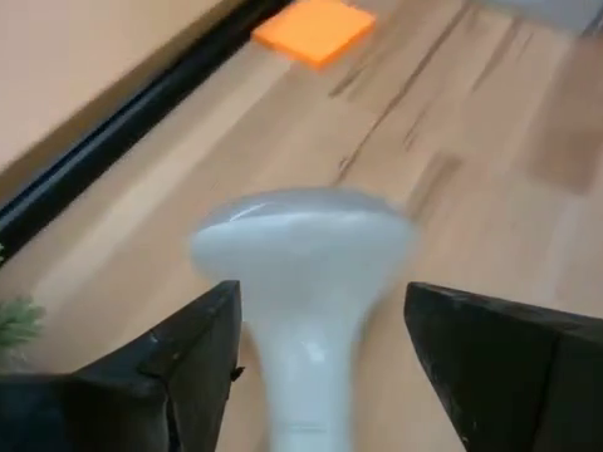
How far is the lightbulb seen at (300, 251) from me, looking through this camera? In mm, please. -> About 138 millimetres from the camera.
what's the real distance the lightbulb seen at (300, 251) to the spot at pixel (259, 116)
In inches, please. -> Looks like 7.1 inches.
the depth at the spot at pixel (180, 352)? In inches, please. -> Depth: 2.4 inches.
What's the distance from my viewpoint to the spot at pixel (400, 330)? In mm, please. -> The camera is 200 millimetres from the spot at pixel (400, 330).
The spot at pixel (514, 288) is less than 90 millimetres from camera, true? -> no
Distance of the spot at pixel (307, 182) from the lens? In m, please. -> About 0.256 metres from the camera.
